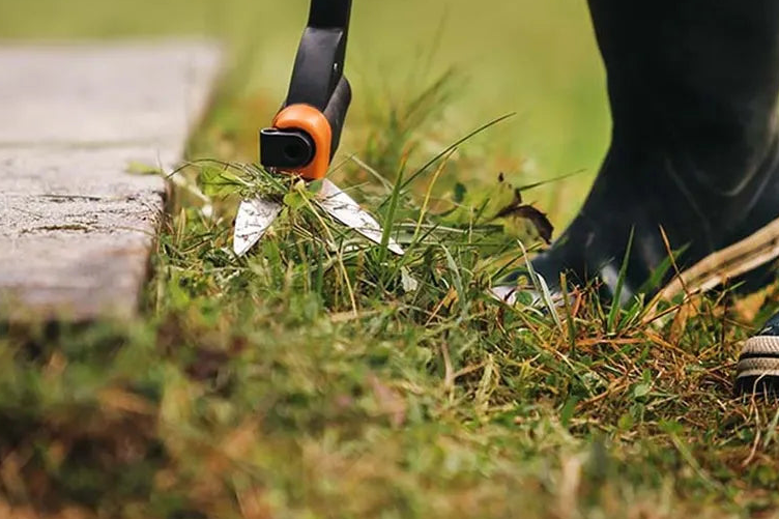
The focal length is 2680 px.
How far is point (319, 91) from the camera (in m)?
1.585
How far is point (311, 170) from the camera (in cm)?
156.7
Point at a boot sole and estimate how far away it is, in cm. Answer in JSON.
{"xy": [744, 257], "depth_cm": 180.1}
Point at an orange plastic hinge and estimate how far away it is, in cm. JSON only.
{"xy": [315, 135], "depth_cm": 156.0}
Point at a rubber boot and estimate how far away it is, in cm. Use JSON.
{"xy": [684, 87], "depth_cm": 177.2}
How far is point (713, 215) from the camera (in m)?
1.782
